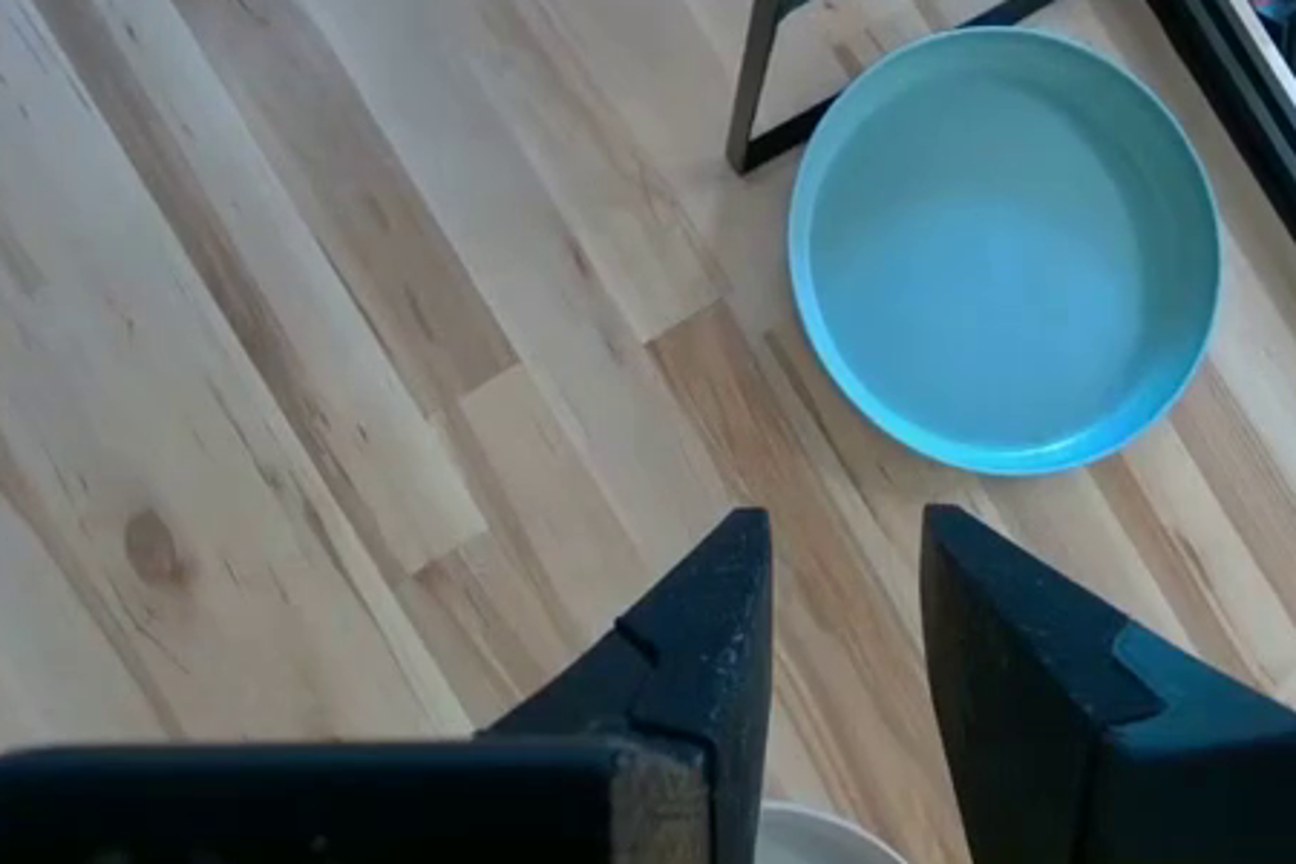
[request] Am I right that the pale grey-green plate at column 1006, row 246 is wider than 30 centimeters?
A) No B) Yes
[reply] A
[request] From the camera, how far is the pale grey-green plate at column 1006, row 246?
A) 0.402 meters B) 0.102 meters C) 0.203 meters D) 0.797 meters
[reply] A
